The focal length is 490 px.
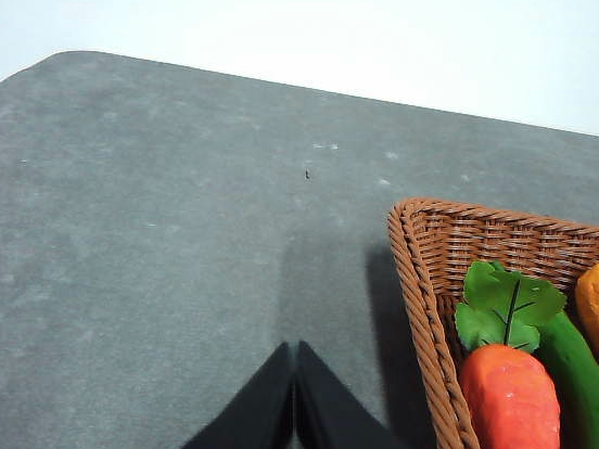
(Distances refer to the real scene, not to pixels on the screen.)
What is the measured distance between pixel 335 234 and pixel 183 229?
0.121 meters

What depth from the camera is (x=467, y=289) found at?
26.0cm

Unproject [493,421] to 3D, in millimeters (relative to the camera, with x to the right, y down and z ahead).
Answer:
(84, 86, 213)

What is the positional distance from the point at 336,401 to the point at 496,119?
746 mm

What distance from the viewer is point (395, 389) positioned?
0.275m

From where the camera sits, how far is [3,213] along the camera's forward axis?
1.161 feet

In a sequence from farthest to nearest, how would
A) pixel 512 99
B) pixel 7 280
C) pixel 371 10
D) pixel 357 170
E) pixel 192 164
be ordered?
pixel 512 99, pixel 371 10, pixel 357 170, pixel 192 164, pixel 7 280

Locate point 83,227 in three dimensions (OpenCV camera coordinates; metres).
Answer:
(-0.155, 0.002, 0.356)

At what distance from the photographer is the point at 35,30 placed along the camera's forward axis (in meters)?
0.706

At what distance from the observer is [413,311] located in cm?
23.3

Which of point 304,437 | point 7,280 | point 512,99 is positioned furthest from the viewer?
point 512,99

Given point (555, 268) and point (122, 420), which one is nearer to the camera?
point (122, 420)

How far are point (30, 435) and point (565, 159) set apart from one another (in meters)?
0.654

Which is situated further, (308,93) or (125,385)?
(308,93)

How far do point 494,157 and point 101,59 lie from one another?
0.541 meters

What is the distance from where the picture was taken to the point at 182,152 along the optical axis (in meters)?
0.485

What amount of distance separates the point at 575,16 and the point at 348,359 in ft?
2.090

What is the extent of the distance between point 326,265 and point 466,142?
36.5cm

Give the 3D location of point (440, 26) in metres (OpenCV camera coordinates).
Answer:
(0.194, -0.274, 0.692)

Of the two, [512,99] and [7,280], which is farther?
[512,99]

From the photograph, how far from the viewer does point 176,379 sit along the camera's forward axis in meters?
0.258

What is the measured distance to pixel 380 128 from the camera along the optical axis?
63.6cm

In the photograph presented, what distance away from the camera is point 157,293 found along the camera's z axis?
31.1 cm
